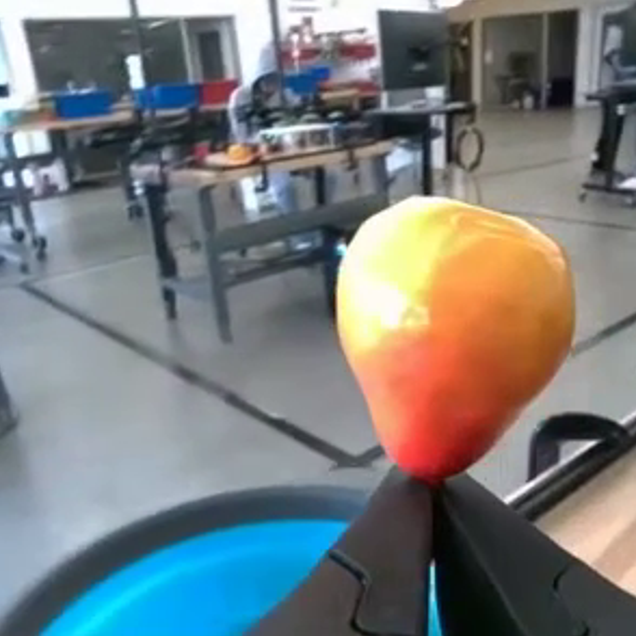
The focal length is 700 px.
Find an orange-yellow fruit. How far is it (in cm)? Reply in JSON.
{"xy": [455, 321], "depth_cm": 8.8}
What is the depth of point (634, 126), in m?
5.72
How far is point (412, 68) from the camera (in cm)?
423.7
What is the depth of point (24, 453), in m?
2.66
